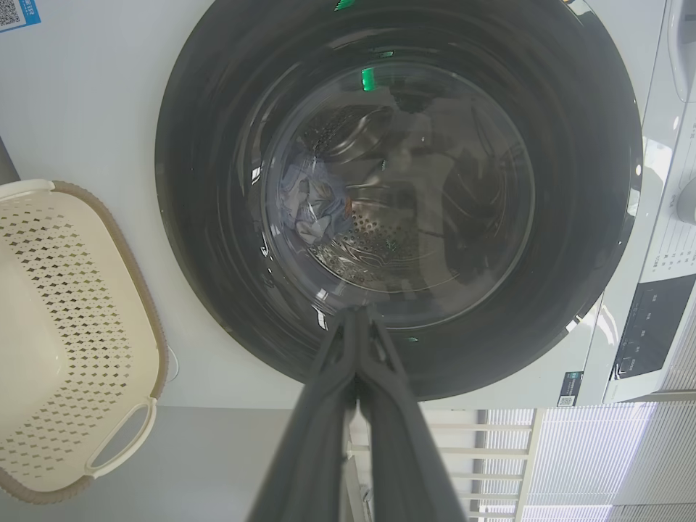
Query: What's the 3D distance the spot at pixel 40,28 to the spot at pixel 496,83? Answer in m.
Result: 0.449 meters
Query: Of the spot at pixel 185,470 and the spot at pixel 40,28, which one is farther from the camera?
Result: The spot at pixel 185,470
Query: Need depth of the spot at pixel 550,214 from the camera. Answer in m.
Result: 0.351 meters
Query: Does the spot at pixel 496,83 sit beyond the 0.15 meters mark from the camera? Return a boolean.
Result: True
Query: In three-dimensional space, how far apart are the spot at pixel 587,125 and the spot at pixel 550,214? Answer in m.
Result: 0.088 meters
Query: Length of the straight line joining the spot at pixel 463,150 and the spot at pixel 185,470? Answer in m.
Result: 0.799 meters
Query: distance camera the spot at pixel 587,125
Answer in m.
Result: 0.301 meters
